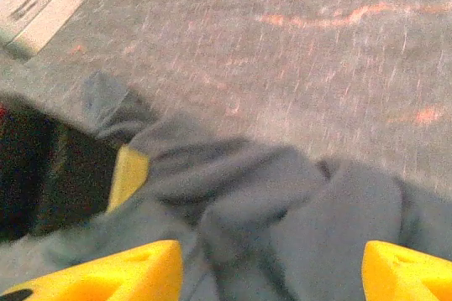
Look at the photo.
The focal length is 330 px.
Q1. Does the hand's line of travel pass the cloth at pixel (273, 225) at a distance of 1 inch or less?
A1. No

Q2. Does the TCP fall short of the cloth at pixel (273, 225) after 5 inches along its heading?
A2. No

